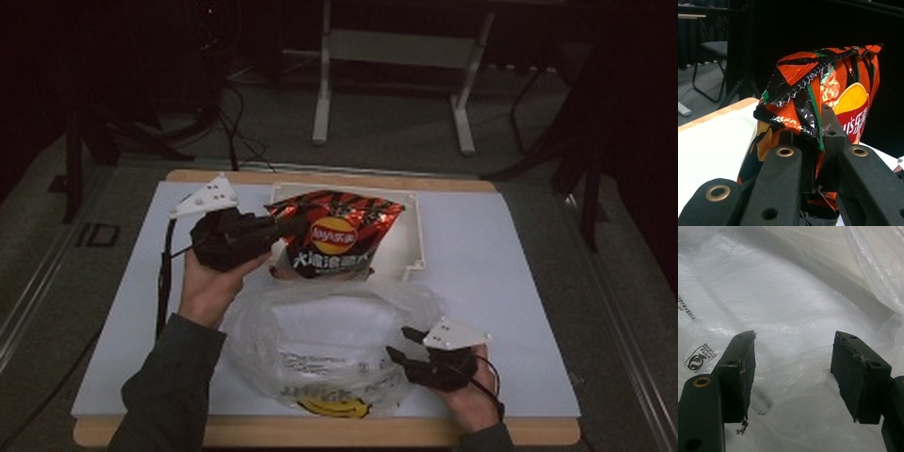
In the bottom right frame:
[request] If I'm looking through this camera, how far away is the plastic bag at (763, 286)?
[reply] about 210 mm
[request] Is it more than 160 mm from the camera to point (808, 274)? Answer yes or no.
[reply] yes
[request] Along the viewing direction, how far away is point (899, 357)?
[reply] about 171 mm
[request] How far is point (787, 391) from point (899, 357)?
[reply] about 96 mm
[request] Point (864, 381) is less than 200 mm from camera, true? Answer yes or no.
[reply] yes
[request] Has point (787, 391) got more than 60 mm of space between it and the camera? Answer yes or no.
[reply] yes
